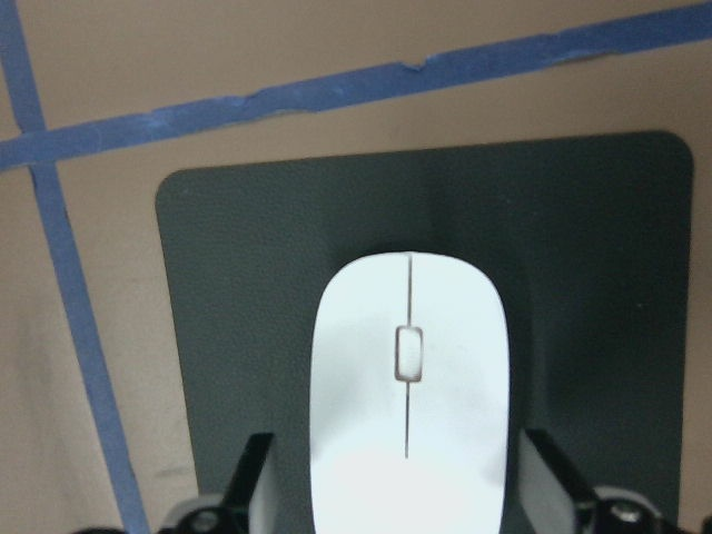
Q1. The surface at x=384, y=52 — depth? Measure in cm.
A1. Roughly 15.3 centimetres from the viewpoint.

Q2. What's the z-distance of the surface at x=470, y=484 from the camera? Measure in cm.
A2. It's roughly 15.1 centimetres from the lens.

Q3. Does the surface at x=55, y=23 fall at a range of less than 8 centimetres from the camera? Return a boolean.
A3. false

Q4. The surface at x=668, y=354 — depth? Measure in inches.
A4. It's roughly 6.4 inches from the lens.

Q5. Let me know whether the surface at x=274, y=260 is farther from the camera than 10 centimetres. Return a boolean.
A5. true

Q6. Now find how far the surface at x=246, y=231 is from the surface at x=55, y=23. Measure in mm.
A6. About 87 millimetres.

